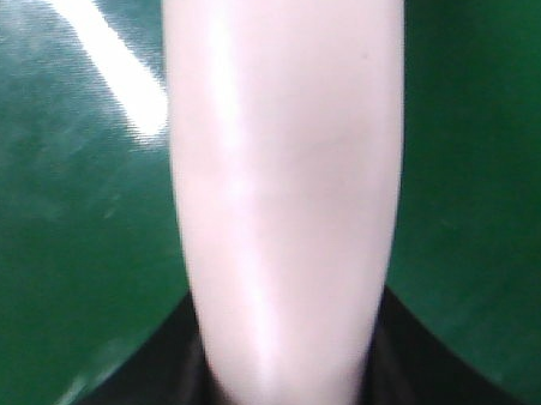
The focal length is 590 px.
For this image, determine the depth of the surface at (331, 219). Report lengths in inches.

3.7 in.

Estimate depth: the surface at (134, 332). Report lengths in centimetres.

Looks like 25.2 cm.

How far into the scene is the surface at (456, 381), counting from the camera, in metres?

Around 0.078 m.

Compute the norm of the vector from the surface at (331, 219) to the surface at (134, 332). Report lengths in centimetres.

Roughly 17.9 cm in a straight line.

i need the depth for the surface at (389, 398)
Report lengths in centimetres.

Maybe 8.3 cm.

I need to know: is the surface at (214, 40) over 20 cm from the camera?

no

